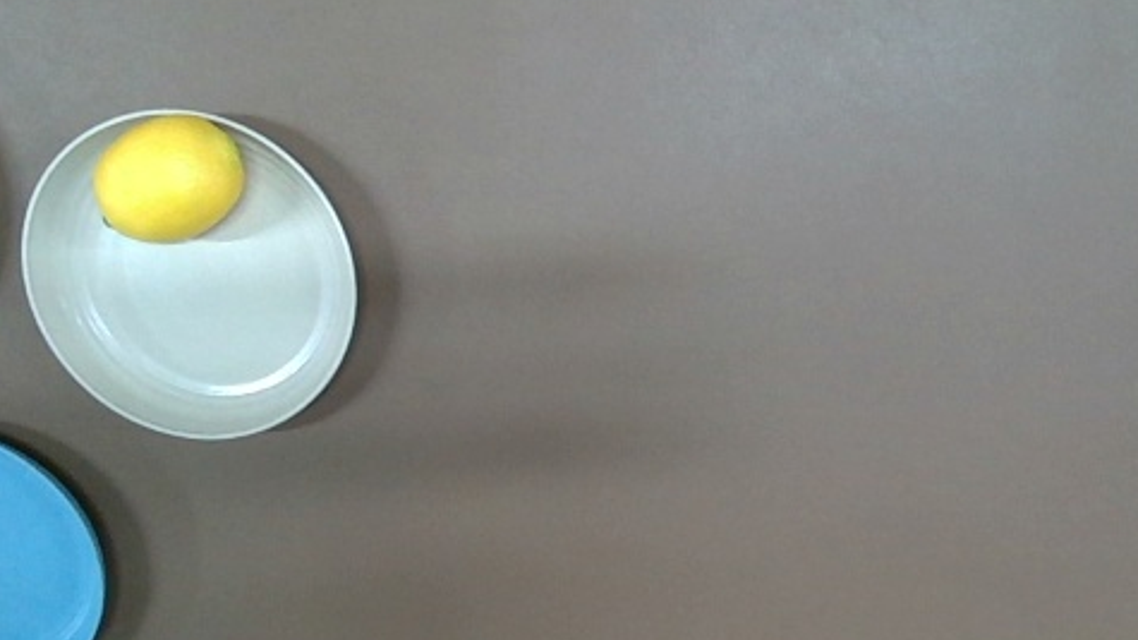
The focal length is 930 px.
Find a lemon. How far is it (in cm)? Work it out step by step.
Pixel: (168, 178)
Opposite edges: (168, 116), (168, 240)
Span in the image = 240 − 116 = 124 px
Physical span ≈ 6.8 cm
Depth = focal length × physical span / span in the image = 930 × 6.8 / 124 = 51.0 cm
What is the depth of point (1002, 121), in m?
0.555
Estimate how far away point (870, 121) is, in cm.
55.5
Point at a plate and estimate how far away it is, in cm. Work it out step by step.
Pixel: (204, 336)
Opposite edges: (65, 149), (313, 397)
Span in the image = √((313 − 65)² + (397 − 149)²) = 351 px
Physical span ≈ 20.0 cm
Depth = focal length × physical span / span in the image = 930 × 20.0 / 351 = 53.0 cm
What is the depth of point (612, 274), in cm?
57.9
